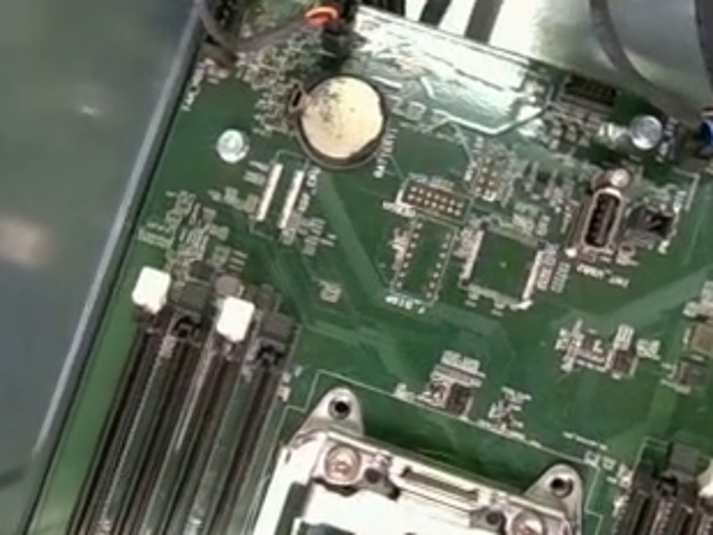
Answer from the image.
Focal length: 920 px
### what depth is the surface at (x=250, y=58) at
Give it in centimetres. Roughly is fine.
about 23 centimetres

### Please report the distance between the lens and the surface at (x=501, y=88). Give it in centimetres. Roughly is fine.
about 23 centimetres

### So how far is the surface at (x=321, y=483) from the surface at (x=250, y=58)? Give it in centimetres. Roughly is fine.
about 11 centimetres

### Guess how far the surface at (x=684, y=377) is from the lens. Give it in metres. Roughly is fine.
about 0.22 metres

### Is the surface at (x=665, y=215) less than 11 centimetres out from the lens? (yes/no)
no

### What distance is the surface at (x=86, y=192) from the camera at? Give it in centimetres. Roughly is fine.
about 19 centimetres

